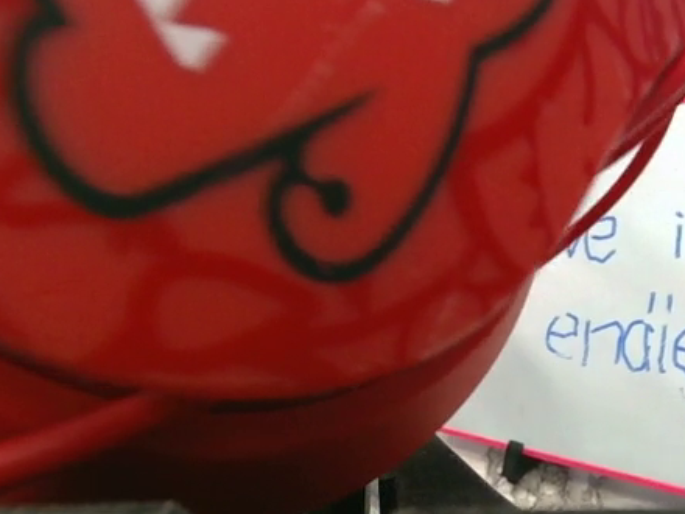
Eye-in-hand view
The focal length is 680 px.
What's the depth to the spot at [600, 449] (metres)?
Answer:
0.49
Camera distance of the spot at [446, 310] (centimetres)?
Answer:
6
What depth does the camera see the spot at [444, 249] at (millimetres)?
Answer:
64
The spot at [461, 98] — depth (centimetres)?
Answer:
6
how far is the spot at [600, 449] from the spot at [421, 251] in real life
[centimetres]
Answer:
49
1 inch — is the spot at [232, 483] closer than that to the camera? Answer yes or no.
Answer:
no
